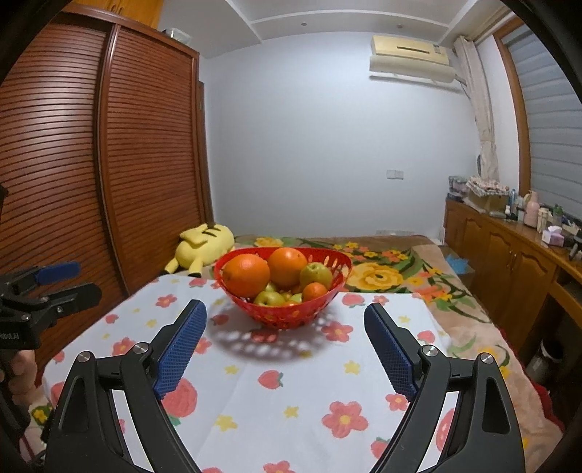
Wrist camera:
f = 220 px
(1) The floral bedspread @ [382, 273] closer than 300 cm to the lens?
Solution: yes
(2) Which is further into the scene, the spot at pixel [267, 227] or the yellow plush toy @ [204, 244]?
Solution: spot at pixel [267, 227]
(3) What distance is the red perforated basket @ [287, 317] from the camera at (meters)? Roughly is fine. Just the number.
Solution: 0.32
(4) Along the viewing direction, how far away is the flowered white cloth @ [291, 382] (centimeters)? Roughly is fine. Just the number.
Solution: 26
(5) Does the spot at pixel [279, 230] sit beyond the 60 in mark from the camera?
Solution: yes
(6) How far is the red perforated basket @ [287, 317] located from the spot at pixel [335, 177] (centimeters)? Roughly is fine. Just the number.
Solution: 198
